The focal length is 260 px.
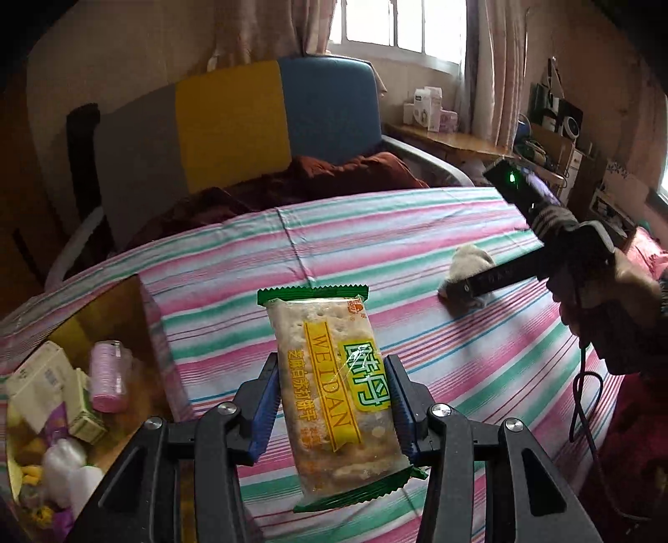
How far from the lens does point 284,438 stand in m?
0.160

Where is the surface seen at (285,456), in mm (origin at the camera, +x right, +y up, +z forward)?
(-32, -113, 150)

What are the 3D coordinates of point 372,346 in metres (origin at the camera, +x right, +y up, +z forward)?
(0.018, -0.024, 0.116)

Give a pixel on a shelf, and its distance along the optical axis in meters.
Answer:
[442, 137], 0.881 meters

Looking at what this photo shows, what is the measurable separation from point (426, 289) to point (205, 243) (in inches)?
12.05

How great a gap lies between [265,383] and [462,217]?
427 millimetres

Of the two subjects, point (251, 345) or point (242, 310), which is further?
point (242, 310)

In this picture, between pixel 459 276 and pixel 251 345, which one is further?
pixel 459 276

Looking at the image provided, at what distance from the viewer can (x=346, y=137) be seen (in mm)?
805

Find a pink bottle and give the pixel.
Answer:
(109, 376)

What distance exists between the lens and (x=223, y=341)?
8.67 inches

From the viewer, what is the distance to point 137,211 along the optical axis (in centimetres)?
67.8

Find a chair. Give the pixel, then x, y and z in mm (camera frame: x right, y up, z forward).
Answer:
(234, 120), at (-319, 559, 651)

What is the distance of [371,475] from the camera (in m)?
0.081

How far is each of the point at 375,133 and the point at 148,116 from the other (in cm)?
83.0

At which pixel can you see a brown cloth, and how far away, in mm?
[334, 176], 545 mm

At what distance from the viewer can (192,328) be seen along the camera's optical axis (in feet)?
0.756

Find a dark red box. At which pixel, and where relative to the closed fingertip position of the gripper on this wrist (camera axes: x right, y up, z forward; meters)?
[137,334], offset (-0.212, -0.010, 0.088)

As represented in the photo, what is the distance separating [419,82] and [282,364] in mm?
1510

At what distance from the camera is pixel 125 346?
0.207 m

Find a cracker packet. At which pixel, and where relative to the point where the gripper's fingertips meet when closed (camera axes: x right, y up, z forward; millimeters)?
(334, 384), offset (1, -3, -28)

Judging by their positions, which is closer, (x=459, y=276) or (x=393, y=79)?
(x=459, y=276)

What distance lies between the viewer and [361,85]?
0.722 metres
